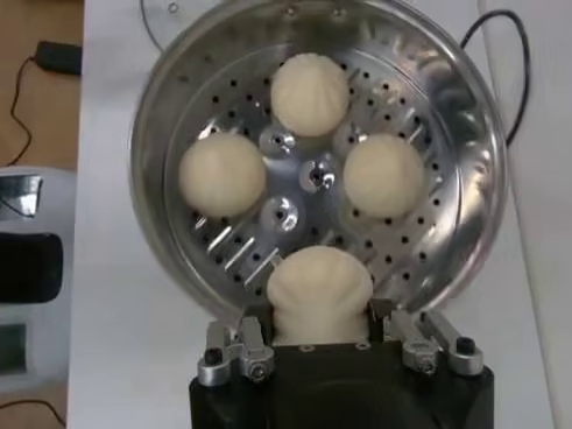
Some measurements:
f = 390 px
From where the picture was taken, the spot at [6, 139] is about 52.8 inches away.
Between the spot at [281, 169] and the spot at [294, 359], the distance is 9.3 inches.
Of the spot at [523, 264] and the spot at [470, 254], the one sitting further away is the spot at [523, 264].
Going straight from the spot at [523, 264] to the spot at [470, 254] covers 11.0 inches.
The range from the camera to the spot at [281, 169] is 14.6 inches.
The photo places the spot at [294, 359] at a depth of 6.2 inches.
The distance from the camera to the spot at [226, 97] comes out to 15.0 inches.
